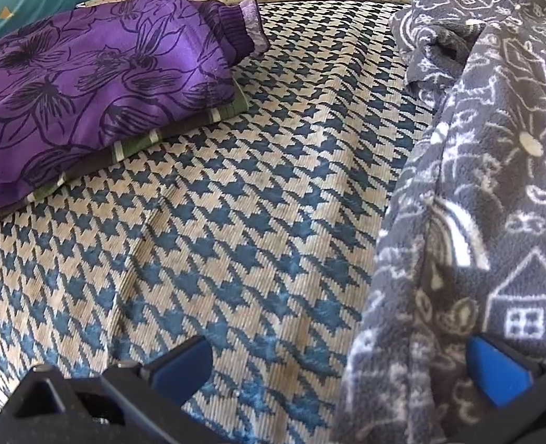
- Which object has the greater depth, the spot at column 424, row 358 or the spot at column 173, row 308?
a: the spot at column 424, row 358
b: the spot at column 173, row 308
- b
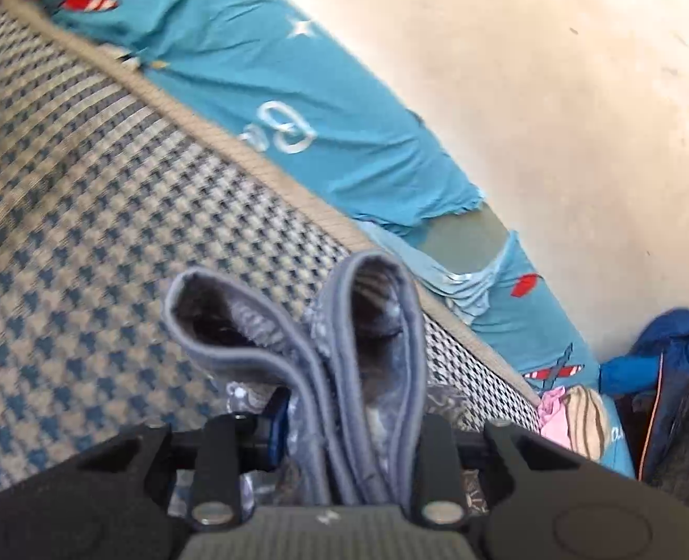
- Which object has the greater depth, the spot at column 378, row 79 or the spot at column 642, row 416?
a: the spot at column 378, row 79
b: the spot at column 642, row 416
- b
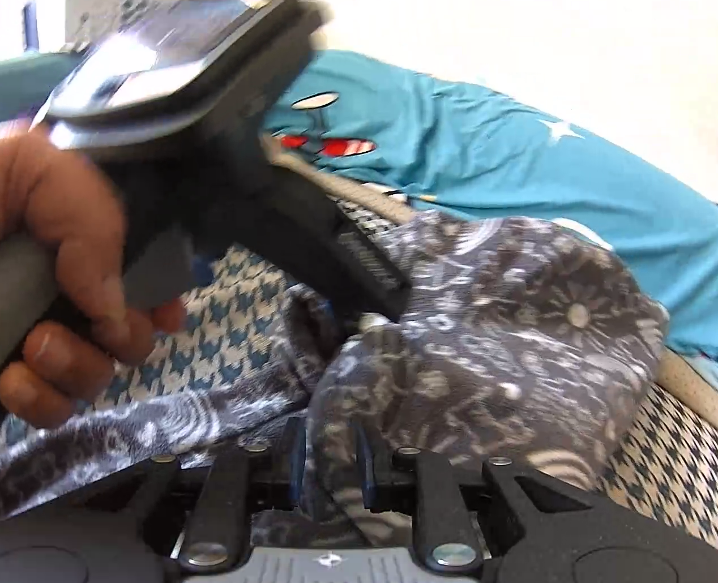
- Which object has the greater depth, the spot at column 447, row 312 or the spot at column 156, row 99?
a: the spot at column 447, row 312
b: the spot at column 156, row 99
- a
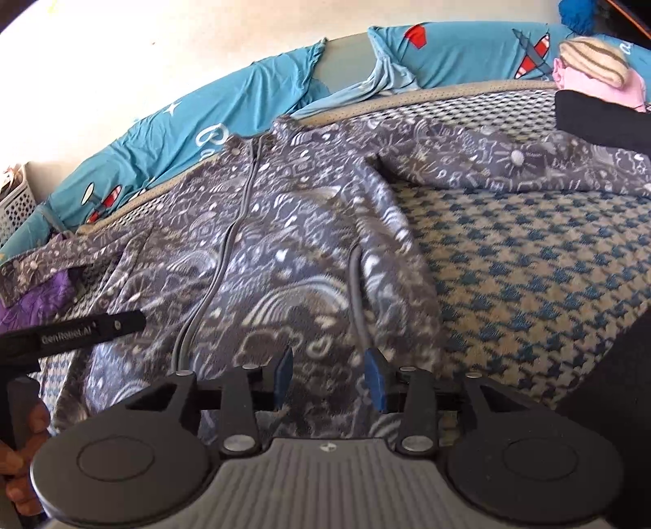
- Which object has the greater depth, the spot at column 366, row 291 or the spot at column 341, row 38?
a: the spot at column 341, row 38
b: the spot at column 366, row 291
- a
